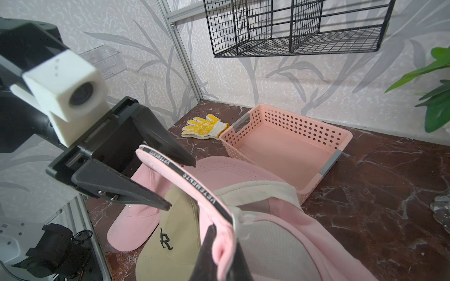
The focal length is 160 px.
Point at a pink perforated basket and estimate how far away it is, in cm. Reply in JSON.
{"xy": [296, 145], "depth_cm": 50.1}
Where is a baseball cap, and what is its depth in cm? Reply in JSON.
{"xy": [167, 256], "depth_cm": 37.0}
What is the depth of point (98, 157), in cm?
15.0
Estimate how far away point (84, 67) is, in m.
0.106
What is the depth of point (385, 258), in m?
0.283
